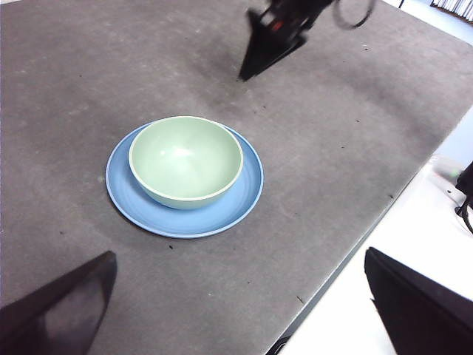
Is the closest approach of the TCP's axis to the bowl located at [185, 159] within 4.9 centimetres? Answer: nope
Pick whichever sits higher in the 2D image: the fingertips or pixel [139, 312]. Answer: the fingertips
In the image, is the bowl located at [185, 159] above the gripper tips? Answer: yep
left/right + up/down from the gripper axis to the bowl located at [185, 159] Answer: left 8.0 centimetres, down 6.9 centimetres
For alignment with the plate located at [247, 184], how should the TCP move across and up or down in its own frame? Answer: right 0.7 centimetres, down 9.7 centimetres
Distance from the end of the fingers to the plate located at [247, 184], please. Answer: 33.5 centimetres
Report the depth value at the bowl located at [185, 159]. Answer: 47.0 centimetres
